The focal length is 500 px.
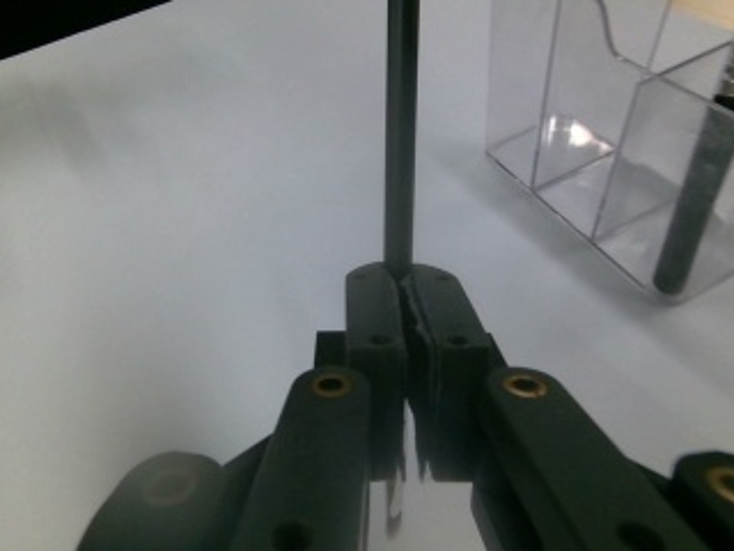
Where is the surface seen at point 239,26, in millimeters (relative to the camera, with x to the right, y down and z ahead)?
(-110, -215, 425)

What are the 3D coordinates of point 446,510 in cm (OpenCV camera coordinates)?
(2.6, 7.8, 16.5)

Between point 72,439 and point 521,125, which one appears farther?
point 521,125

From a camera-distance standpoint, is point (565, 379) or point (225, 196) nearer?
point (565, 379)

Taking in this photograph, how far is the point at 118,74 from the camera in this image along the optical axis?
1.313 ft

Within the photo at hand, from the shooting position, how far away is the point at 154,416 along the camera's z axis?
20.2cm

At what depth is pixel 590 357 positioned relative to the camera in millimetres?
192

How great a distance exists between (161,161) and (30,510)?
21.0 cm

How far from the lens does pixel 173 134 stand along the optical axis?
0.33 m

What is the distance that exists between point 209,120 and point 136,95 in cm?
8.4

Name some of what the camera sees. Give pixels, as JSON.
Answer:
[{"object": "thin dark brush", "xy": [397, 138]}]

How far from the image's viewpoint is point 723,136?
146 millimetres

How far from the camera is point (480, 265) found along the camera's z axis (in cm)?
22.8

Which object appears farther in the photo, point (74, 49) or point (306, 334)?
point (74, 49)

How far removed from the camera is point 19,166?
334 mm

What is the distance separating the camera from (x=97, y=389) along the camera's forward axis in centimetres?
21.4

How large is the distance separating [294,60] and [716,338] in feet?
1.05

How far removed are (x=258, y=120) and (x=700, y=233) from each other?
10.25 inches
